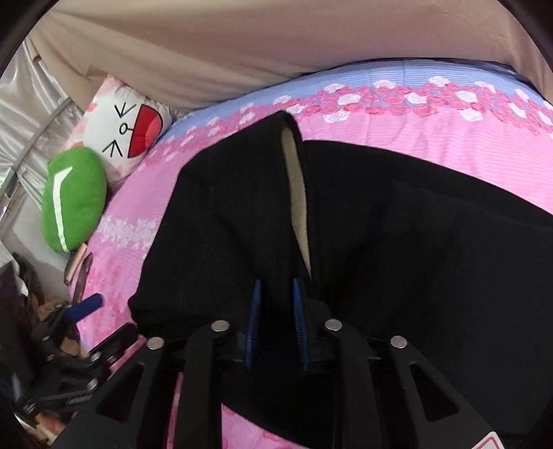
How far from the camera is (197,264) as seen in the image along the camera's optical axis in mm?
163

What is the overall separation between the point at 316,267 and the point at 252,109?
37.9 cm

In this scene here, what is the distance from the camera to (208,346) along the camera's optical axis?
6.5cm

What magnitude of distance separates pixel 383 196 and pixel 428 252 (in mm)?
53

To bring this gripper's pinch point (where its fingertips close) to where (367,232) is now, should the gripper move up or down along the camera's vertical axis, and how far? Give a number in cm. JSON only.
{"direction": "up", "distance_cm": 3.6}

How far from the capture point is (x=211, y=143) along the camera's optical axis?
37.4 centimetres

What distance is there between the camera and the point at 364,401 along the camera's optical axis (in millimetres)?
41

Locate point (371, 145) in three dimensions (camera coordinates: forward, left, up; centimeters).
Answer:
(19.9, -9.9, 9.2)

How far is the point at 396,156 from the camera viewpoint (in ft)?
0.51

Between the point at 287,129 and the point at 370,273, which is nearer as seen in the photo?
the point at 370,273

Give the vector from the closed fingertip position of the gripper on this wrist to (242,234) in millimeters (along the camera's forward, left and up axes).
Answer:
(22, 27, 35)

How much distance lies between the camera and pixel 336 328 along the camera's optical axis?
0.07 meters

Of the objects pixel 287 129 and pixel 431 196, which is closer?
pixel 431 196

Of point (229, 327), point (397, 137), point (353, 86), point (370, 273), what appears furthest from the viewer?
point (353, 86)

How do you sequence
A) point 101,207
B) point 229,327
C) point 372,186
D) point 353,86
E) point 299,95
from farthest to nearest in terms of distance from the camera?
point 101,207, point 299,95, point 353,86, point 372,186, point 229,327

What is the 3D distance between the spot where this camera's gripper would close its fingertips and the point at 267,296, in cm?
0.8

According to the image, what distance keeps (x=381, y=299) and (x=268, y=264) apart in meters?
0.07

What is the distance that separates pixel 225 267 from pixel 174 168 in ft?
1.13

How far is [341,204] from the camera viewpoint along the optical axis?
0.15 meters

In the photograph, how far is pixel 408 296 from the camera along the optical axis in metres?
0.11

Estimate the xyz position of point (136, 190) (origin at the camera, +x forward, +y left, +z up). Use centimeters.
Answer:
(45.4, 36.3, 10.7)

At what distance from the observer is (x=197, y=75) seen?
0.40 meters

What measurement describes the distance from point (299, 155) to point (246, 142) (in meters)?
0.05

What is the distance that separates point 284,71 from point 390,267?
440mm

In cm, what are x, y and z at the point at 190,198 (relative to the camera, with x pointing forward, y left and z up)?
(19.5, 8.5, 3.2)

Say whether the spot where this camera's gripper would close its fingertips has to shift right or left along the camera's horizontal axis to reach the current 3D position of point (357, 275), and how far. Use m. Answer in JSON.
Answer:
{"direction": "right", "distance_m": 0.050}

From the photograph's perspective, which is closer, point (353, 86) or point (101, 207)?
point (353, 86)
